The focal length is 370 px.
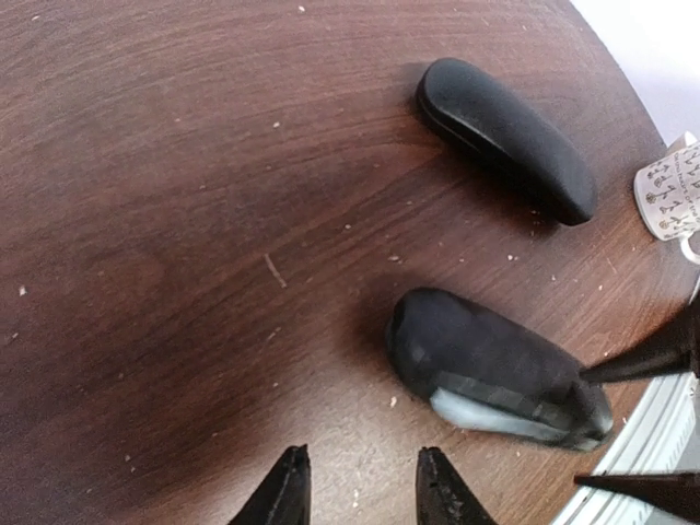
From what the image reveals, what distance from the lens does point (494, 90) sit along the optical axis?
0.22 m

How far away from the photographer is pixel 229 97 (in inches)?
7.28

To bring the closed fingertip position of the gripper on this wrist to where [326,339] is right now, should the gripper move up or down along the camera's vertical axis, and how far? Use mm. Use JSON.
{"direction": "up", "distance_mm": 21}

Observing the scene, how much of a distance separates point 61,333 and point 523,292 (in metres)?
0.26

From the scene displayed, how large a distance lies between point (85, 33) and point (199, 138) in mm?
129

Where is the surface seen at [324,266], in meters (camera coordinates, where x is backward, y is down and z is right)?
(-0.183, -0.004, -0.017)

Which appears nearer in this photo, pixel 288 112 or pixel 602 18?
pixel 288 112

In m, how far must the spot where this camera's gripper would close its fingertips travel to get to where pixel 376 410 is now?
0.08

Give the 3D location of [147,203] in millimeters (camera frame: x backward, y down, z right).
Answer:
(-158, -34, -104)

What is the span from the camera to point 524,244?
0.24 metres

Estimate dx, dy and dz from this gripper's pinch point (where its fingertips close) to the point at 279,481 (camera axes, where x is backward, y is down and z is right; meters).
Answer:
(0.020, -0.006, -0.019)

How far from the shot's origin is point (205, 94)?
0.591ft

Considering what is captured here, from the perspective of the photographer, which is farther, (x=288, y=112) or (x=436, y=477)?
(x=288, y=112)

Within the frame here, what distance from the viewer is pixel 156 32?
0.581ft

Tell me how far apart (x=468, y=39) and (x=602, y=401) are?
304 mm

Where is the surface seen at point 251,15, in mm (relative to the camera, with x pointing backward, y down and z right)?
(-203, -177, -74)

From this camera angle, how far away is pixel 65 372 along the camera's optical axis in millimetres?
127

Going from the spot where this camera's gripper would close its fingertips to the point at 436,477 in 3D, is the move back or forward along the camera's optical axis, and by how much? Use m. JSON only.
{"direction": "back", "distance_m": 0.018}

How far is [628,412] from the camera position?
0.814 ft

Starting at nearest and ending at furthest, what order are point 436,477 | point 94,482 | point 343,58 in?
point 436,477 < point 94,482 < point 343,58

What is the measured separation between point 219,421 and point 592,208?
0.897 feet

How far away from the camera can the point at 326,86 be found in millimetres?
209

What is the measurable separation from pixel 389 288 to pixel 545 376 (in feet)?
0.30

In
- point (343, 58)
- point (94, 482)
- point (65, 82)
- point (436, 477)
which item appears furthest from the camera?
point (343, 58)

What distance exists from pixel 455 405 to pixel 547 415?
0.163 feet

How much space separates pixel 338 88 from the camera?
8.34 inches

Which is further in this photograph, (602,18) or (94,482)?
(602,18)
